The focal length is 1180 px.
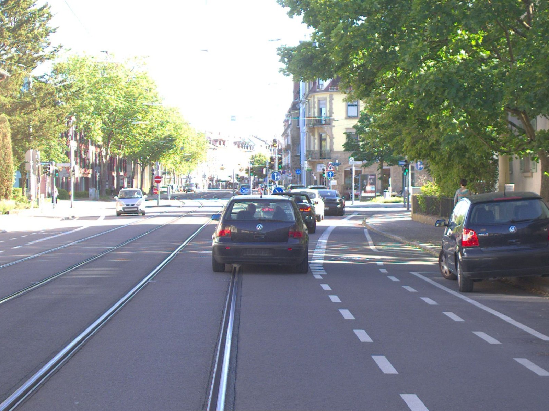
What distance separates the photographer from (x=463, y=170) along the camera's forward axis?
39389 mm

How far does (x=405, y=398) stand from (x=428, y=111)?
72.2ft

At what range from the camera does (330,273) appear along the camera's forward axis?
69.1 ft

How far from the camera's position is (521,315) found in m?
14.6

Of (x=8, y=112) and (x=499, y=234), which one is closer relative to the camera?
(x=499, y=234)

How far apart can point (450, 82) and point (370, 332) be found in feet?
44.7

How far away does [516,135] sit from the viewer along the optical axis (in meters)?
35.3

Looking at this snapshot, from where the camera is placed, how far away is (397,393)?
8.95 m

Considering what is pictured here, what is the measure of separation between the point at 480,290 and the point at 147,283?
17.2 ft

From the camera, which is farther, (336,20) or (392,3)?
(336,20)

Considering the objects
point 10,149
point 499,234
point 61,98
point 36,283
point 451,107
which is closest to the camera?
point 499,234

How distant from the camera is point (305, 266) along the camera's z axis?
20028 millimetres

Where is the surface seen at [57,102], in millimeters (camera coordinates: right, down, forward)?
(-12524, -5914, 67634)

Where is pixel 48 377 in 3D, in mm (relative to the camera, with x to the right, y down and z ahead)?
(-1824, 1378, 9467)

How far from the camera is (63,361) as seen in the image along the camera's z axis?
10.4 m

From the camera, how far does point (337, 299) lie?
52.5ft

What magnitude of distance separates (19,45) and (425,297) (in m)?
53.0

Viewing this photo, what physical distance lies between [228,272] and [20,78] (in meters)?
48.8

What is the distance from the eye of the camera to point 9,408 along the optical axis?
819 cm

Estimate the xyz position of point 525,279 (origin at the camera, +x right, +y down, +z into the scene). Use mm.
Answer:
(4222, 1244, 19821)

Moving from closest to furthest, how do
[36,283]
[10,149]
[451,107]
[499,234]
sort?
[499,234] → [36,283] → [451,107] → [10,149]

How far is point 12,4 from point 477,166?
3742 cm

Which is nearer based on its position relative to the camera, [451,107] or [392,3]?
[392,3]
